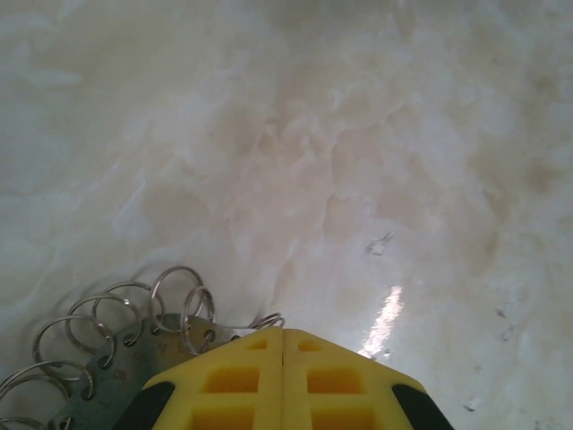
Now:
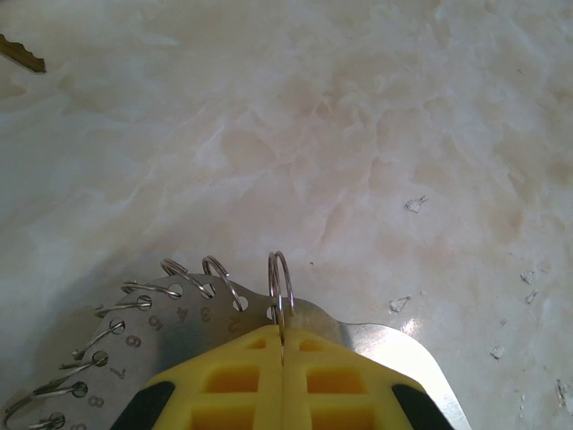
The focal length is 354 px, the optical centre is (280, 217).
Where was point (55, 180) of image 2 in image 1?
out of view
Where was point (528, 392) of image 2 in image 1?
out of view
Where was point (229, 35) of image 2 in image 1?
[146, 60]
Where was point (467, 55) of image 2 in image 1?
[436, 49]
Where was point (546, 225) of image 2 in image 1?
[524, 245]
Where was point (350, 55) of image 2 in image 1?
[297, 66]
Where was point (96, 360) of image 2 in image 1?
moved
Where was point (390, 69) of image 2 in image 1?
[346, 78]
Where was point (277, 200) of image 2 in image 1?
[215, 267]
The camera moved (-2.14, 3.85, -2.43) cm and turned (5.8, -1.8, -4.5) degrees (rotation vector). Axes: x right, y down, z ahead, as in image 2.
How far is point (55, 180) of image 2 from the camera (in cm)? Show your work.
Match in image 1: out of view, so can't triangulate
Depth: about 13.3 cm
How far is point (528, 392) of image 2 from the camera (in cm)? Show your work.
Match in image 1: out of view, so can't triangulate
Depth: about 16.0 cm
